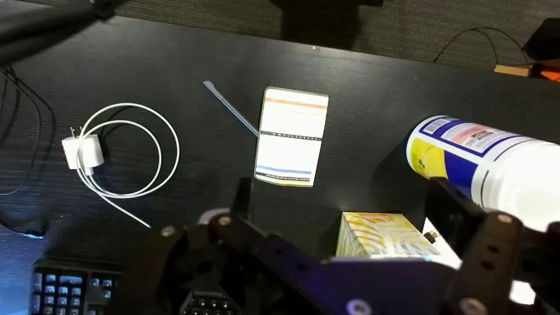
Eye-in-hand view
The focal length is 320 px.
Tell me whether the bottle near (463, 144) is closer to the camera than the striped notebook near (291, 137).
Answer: Yes.
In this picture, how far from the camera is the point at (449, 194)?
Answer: 140mm.
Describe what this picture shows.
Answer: A dark table seen from above holds a white charger with a coiled cable, a flat white striped item, a white container with a blue and yellow label, a yellow and white box and part of a black keyboard, with dark gripper parts in the foreground.
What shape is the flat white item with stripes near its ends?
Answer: It is rectangular.
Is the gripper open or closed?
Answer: It isn't clear from this view whether the gripper is open or closed.
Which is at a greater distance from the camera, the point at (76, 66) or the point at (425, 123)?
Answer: The point at (425, 123).
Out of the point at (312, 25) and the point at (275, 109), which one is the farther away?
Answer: The point at (312, 25).
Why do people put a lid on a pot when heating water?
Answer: A lid traps heat so the water boils faster.
